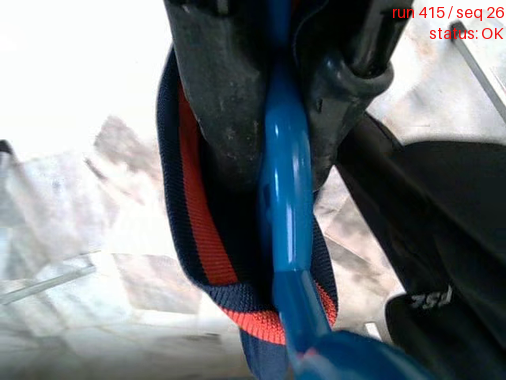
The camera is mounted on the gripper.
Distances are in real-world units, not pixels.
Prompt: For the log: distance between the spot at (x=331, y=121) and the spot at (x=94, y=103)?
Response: 83.5 centimetres

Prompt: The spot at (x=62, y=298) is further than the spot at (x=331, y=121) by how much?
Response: 106.9 centimetres

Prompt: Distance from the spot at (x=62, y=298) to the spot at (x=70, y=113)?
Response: 72.2 centimetres

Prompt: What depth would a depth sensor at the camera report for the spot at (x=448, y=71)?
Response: 73.8 centimetres

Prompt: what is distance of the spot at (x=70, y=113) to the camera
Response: 77.7 centimetres

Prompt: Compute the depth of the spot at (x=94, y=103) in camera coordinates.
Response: 76.4 centimetres

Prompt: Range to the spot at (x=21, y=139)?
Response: 81.5 centimetres

